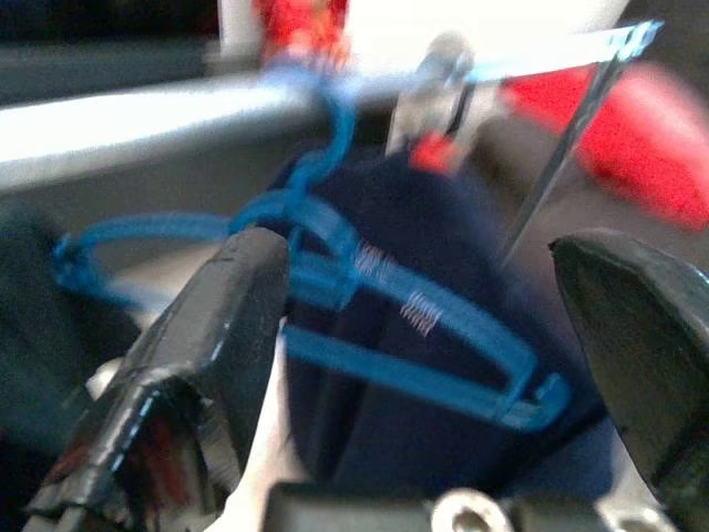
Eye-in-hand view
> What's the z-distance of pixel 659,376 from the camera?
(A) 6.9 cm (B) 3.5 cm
A
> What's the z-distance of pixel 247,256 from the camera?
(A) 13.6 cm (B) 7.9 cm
B
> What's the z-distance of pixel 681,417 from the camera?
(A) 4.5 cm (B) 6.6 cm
B
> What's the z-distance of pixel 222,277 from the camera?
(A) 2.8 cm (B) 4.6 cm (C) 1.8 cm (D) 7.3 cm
D
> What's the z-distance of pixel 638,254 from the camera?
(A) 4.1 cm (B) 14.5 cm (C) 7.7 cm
C
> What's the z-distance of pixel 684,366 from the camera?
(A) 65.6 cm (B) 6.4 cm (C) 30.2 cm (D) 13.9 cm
B
